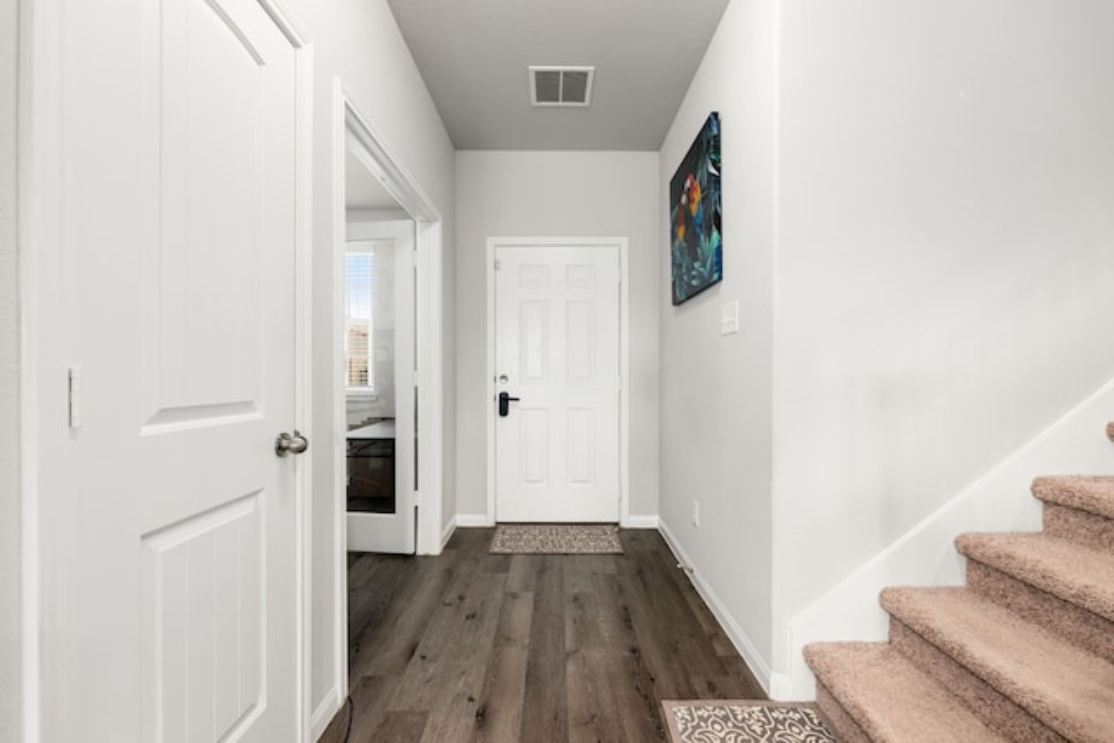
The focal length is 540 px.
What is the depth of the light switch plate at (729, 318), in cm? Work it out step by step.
Edges: (728, 302), (728, 334)
True size ≈ 13.4 cm
Apparent size = 334 − 302 = 32 px
Depth = focal length × true size / apparent size = 540 × 13.4 / 32 = 226.1 cm
